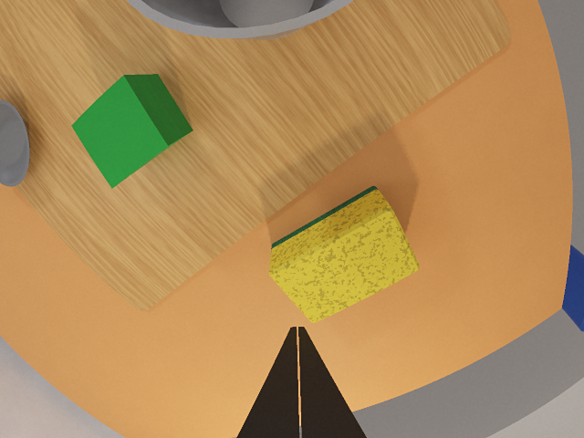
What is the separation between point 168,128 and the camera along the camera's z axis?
148 millimetres

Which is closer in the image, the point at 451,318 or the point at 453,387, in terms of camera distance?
the point at 451,318

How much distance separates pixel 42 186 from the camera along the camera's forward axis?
0.19 meters

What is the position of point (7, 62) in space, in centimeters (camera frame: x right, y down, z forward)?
(-23.2, -12.8, 14.3)

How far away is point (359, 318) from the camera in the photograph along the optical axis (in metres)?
0.26

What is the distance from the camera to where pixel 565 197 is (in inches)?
8.12

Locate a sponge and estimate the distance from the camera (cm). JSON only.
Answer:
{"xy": [342, 256], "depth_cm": 18.2}

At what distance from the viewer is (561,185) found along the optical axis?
201 mm

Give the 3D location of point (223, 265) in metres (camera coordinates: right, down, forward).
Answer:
(-0.054, 0.037, 0.229)

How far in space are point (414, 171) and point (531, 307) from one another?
0.25m

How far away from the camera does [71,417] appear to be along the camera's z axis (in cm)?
37.2

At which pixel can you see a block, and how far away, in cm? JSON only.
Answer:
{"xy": [130, 126], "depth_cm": 13.5}

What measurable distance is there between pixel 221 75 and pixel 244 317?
195 mm

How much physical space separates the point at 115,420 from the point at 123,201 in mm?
443

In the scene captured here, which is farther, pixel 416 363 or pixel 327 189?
pixel 416 363

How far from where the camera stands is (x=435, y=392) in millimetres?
1826

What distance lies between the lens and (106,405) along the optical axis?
354 mm

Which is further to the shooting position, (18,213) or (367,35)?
(18,213)

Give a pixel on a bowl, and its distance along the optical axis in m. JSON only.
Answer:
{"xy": [13, 145], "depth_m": 0.171}

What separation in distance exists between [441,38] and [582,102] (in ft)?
5.24
